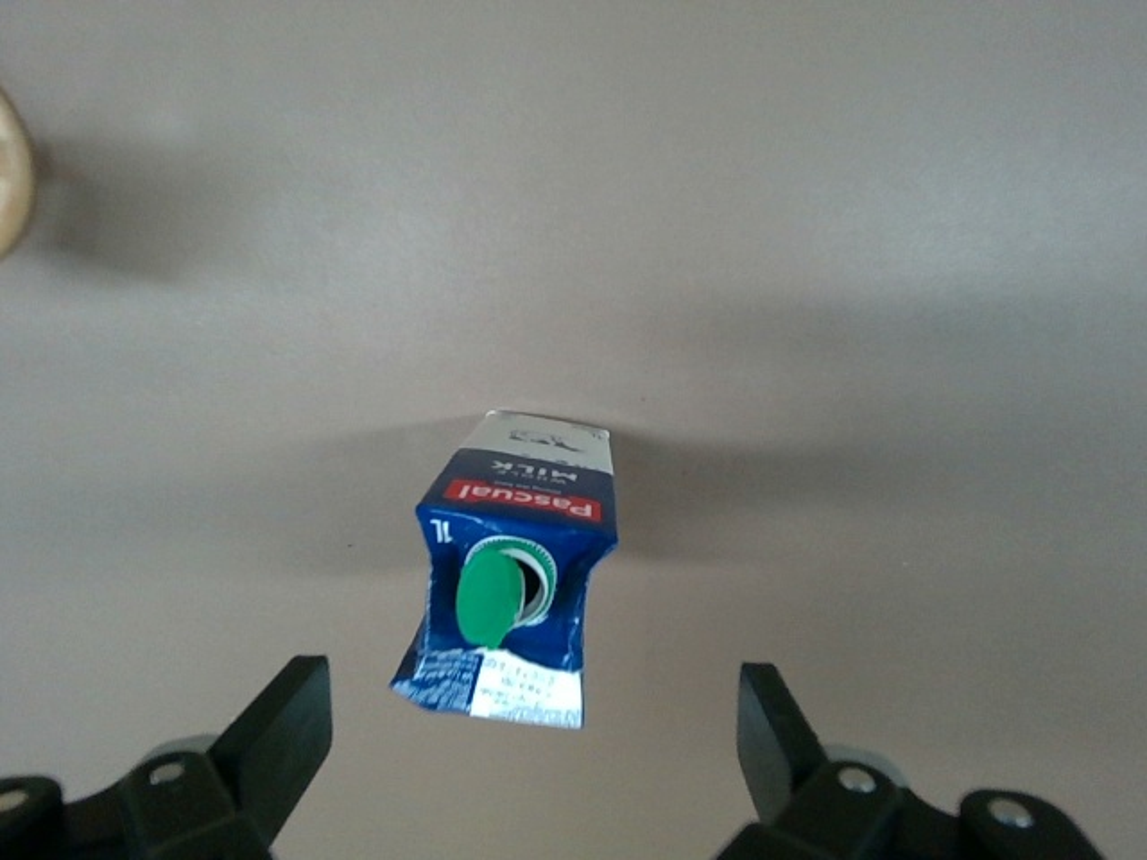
Grasp planning: width of the green cap? Answer: 0.022 m
Give me the range from the camera to the green cap. Answer: 0.226 m
